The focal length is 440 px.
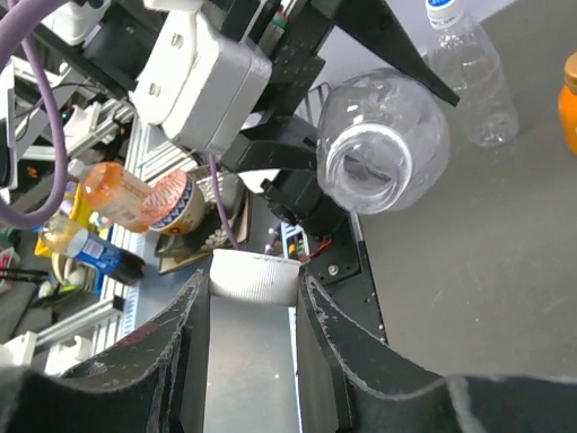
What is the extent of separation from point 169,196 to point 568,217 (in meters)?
0.581

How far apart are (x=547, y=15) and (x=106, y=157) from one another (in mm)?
1238

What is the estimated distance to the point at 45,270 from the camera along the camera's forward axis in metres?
2.718

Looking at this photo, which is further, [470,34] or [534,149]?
[534,149]

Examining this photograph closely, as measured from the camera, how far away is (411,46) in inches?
9.01

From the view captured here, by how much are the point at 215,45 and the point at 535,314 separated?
0.437 m

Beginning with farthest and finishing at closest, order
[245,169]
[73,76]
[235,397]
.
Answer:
1. [73,76]
2. [235,397]
3. [245,169]

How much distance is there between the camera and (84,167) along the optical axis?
0.837m

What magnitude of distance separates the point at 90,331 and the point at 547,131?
85.4 centimetres

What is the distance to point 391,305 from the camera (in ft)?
1.784

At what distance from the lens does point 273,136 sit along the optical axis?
0.766 feet

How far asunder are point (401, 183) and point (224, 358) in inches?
21.67

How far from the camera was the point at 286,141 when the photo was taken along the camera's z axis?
0.780ft

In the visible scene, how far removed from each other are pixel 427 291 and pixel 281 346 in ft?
0.680

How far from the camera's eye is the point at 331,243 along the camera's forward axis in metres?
0.630

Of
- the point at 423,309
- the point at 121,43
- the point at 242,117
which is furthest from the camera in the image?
the point at 423,309

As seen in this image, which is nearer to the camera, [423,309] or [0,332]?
[423,309]

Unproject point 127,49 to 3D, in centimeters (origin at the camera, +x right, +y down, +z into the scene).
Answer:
(-15.7, -16.3, 42.3)

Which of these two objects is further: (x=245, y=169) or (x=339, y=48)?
(x=339, y=48)

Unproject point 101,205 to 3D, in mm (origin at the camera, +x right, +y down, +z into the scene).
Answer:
(-365, -22, 842)

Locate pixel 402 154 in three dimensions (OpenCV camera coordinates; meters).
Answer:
(0.040, -0.022, 0.159)

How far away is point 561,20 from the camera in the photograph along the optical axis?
602 mm

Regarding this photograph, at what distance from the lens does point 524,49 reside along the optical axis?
0.614 metres
